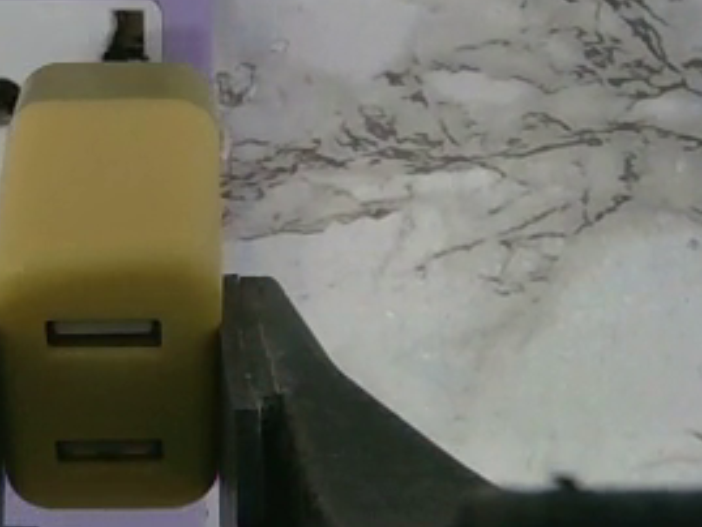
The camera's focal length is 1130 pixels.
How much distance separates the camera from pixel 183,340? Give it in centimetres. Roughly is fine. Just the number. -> 12
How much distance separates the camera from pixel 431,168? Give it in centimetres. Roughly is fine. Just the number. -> 22
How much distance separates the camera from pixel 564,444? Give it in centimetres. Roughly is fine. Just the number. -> 24
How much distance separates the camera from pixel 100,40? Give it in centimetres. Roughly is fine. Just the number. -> 17
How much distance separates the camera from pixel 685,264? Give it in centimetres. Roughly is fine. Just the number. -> 23
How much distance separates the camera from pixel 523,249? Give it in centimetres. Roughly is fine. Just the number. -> 23
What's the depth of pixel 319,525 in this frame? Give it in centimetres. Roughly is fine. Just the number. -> 7
